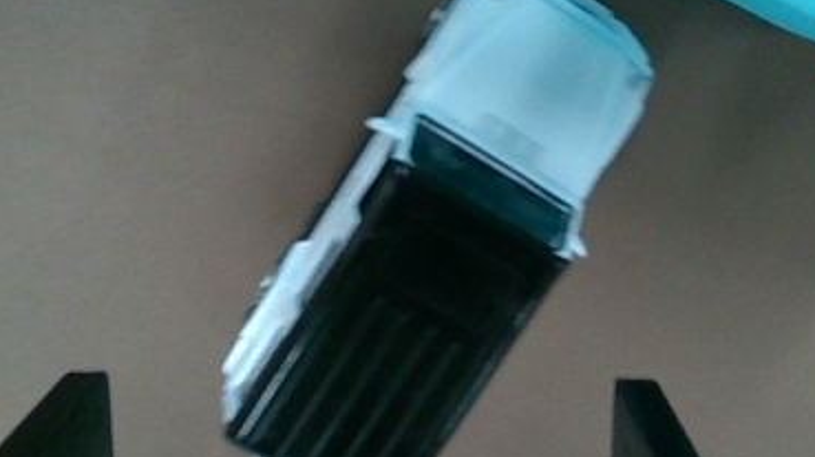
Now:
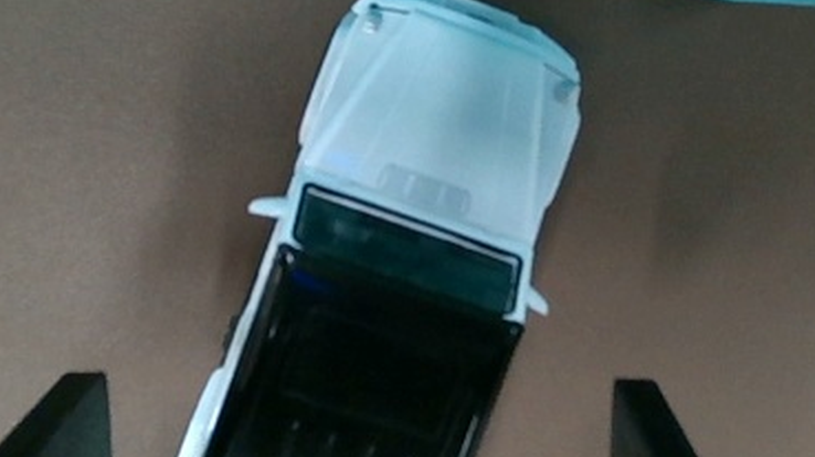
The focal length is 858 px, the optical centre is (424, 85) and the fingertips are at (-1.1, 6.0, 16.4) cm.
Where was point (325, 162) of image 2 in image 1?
[436, 99]
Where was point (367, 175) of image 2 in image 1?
[467, 117]
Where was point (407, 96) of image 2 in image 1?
[513, 60]
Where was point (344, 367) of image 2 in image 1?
[426, 260]
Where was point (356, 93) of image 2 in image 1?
[472, 49]
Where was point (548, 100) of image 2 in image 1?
[622, 87]
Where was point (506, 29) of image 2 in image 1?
[601, 21]
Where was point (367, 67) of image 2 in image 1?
[485, 30]
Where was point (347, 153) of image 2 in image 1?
[455, 96]
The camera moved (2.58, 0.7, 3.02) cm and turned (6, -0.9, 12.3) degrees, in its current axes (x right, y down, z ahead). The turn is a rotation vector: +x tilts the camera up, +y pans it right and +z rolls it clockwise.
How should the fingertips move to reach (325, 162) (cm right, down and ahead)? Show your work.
Match in image 1: (436, 99)
Lens distortion: small
Corrected for the turn = (436, 99) rotated by (-6, 0.9, -12.3) degrees = (462, 184)
Parallax in x = 462 − 325 = 137 px
Pixels from centre = 462 − 424 = 38 px
Depth = (focal length × move right − pixels from centre × move ahead) / parallax = (858 × 2.58 − 38 × 3.02) / 137 = (2213.64 − 114.76) / 137 = 2098.88 / 137 = 15.3 cm
Right of the camera = (x − centre x) × depth / focal length = (325 − 424) × 15.3 / 858 = -1.8 cm
Down from the camera = (y − centre y) × depth / focal length = (162 − 85) × 15.3 / 858 = 1.4 cm
From the fingertips = (right, down, depth) − fingertips = (-1.8, 1.4, 15.3) − (-1.1, 6.0, 16.4) = (-0.7, -4.6, -1.1) cm
Between the fingers? no
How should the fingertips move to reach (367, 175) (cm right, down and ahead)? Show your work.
Match in image 1: (467, 117)
Lens distortion: small
Corrected for the turn = (467, 117) rotated by (-6, 0.9, -12.3) degrees = (496, 196)
Parallax in x = 496 − 367 = 129 px
Pixels from centre = 496 − 424 = 72 px
Depth = (focal length × move right − pixels from centre × move ahead) / parallax = (858 × 2.58 − 72 × 3.02) / 129 = (2213.64 − 217.44) / 129 = 1996.2 / 129 = 15.5 cm
Right of the camera = (x − centre x) × depth / focal length = (367 − 424) × 15.5 / 858 = -1.0 cm
Down from the camera = (y − centre y) × depth / focal length = (175 − 85) × 15.5 / 858 = 1.6 cm
From the fingertips = (right, down, depth) − fingertips = (-1.0, 1.6, 15.5) − (-1.1, 6.0, 16.4) = (0.1, -4.4, -0.9) cm
Between the fingers? no
